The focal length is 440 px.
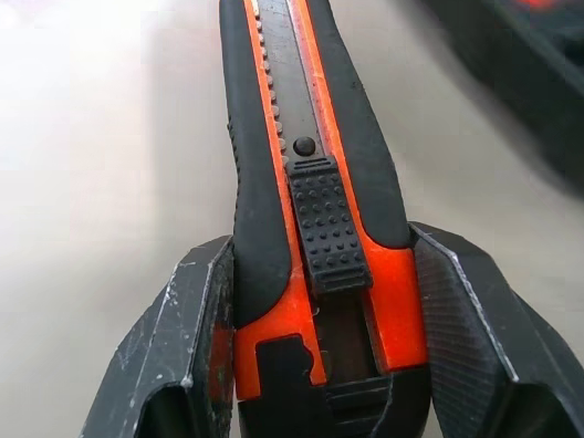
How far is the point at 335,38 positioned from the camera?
0.110 m

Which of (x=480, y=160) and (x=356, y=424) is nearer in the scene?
(x=356, y=424)

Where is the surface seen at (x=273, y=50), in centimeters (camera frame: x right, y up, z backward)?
(-0.5, 4.3, -11.0)

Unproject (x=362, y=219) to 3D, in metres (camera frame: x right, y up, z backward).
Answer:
(0.014, 0.000, -0.088)

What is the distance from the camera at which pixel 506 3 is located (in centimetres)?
12.0

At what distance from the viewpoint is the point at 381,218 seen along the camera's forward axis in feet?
0.290

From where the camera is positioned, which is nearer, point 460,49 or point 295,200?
point 295,200

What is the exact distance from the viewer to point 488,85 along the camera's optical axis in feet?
0.438

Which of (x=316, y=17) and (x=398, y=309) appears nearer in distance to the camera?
(x=398, y=309)

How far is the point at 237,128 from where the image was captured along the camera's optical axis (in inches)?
3.91

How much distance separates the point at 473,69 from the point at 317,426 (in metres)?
0.116

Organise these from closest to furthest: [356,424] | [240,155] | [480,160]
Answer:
1. [356,424]
2. [240,155]
3. [480,160]

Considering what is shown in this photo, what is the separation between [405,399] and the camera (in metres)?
0.076

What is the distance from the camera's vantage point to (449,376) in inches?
2.76

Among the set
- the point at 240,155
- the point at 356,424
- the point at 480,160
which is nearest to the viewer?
the point at 356,424

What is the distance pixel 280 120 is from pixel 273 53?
0.83 inches

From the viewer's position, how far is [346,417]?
2.96 inches

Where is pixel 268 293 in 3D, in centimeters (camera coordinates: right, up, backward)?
(-0.4, -1.4, -8.2)

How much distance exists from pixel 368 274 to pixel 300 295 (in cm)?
1.4

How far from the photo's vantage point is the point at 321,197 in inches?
3.52

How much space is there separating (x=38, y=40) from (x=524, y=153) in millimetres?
156

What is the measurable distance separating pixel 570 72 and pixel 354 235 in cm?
7.2

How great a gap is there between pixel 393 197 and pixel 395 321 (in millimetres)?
25
